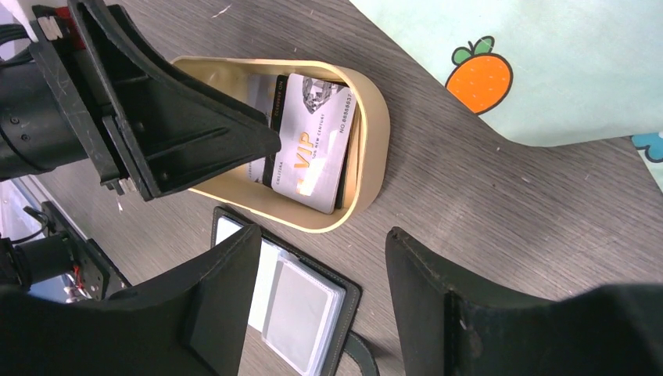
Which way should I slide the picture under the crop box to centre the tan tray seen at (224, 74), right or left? right
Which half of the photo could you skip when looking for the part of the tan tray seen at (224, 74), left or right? right
